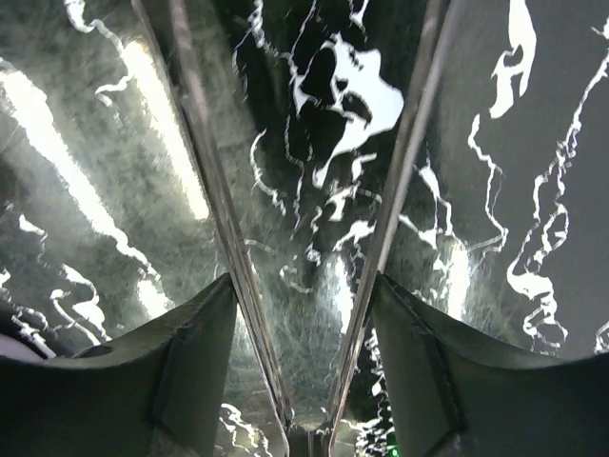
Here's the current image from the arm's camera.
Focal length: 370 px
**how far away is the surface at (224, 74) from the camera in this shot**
0.132 m

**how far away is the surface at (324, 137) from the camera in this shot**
0.147 m

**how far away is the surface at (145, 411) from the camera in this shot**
0.066 m

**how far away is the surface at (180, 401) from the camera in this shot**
0.084 m

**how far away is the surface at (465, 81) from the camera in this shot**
0.135 m

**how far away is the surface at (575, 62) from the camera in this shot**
0.131 m

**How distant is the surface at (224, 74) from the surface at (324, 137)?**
0.043 m

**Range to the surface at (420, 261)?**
0.189 m

